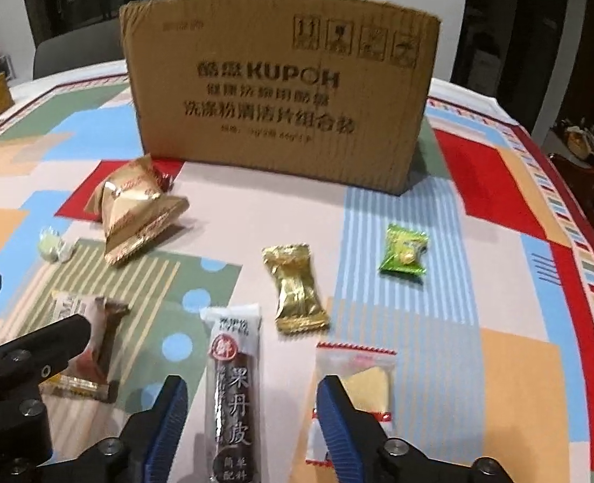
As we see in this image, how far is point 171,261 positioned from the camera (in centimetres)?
20.6

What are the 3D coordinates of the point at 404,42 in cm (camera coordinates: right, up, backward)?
(7.3, 13.0, -18.1)

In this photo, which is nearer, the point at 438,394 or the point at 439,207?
the point at 438,394

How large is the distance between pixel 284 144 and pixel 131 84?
0.458 feet

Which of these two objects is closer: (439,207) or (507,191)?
(439,207)

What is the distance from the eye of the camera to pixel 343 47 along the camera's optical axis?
0.192 meters

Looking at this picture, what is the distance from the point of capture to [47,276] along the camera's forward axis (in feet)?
0.618

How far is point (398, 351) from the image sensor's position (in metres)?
0.172

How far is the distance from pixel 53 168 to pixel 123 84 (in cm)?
29.1

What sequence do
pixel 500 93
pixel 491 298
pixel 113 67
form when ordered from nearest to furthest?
pixel 491 298 < pixel 113 67 < pixel 500 93

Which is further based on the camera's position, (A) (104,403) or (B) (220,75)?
(B) (220,75)

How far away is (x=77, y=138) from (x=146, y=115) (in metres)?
0.171

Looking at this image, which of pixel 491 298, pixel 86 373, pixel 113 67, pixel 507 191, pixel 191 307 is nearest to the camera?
pixel 86 373

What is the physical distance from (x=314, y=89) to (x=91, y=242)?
0.196 meters

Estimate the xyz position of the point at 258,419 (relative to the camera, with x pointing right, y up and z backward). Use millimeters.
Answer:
(-16, -83, -140)

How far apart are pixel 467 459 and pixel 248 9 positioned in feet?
0.968

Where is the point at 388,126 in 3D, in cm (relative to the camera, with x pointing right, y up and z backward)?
(6.7, 8.4, -22.6)

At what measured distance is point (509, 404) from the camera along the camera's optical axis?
15.1 cm

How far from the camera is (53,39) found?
693mm

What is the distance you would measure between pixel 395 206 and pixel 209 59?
0.594 feet

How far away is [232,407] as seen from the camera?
0.130m

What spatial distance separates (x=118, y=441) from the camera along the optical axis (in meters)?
0.065

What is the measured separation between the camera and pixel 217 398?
0.438ft
